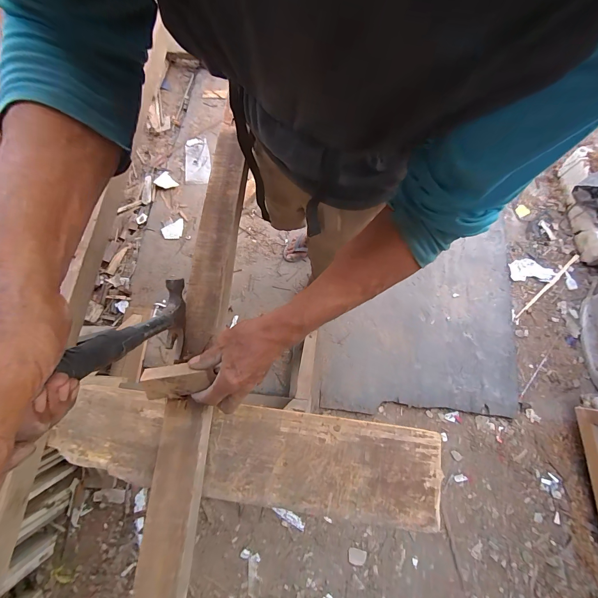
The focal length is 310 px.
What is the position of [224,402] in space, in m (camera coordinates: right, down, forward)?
(-0.098, 0.135, 0.400)

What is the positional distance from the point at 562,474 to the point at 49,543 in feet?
5.833

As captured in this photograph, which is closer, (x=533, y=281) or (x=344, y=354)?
(x=344, y=354)

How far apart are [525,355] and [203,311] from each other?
1303mm

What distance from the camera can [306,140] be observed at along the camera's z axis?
16.16 inches

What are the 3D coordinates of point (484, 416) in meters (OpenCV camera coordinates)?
(0.690, 0.435, 1.137)

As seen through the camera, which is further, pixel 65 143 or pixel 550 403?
pixel 550 403

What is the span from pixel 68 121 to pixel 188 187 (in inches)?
51.22

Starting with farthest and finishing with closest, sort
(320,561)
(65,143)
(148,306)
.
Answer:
(148,306)
(320,561)
(65,143)

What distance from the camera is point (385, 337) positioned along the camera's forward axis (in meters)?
1.223

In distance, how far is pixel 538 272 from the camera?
1.321m

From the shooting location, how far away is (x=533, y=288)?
4.288 ft

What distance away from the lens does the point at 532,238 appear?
1376 millimetres

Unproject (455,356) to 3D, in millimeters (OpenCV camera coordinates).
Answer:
(604, 222, 1181)

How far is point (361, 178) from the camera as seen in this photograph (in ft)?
1.480

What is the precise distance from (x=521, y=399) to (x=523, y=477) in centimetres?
27.0

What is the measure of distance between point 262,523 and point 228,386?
0.962 m

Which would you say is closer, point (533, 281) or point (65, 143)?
point (65, 143)

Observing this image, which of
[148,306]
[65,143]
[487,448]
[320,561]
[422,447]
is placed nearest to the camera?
[65,143]

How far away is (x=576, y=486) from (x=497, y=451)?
278 mm

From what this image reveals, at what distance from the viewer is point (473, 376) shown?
1158mm

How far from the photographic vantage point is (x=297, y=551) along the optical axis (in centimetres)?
102.9

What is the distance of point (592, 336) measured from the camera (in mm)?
1193
